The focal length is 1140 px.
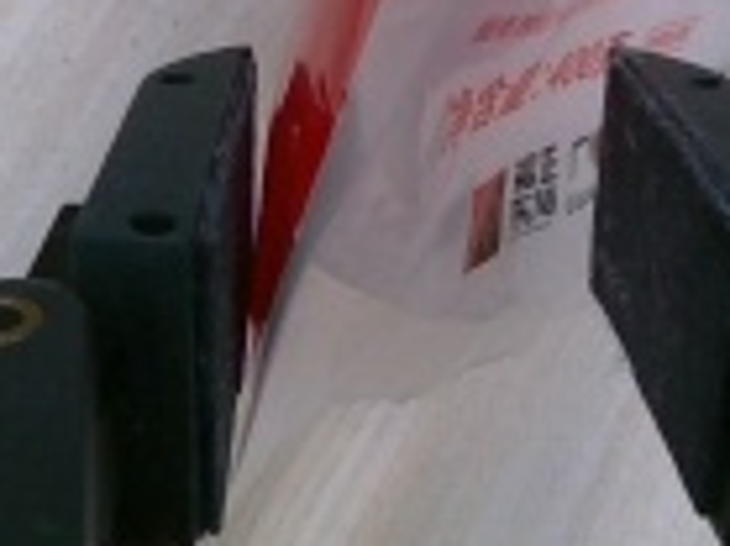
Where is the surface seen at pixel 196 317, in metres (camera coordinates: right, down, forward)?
(-0.012, 0.003, 0.082)

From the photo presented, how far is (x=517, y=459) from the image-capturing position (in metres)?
0.174

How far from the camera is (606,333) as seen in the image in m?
0.181

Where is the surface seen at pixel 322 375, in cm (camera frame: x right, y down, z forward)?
(-0.6, 1.5, 17.4)

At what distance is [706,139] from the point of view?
0.090 metres

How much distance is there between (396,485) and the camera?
17.1cm

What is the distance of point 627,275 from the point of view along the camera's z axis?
104mm

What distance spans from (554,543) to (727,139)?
9.5 centimetres

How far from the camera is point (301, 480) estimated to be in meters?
0.170

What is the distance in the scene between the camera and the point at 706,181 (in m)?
0.085

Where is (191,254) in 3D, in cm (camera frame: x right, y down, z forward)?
(-1.2, -0.1, 8.0)

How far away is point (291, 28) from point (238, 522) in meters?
0.080

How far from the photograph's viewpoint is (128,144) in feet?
0.304

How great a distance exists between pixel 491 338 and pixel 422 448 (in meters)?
0.020

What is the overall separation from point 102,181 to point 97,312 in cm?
1.2

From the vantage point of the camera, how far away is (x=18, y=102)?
0.181m
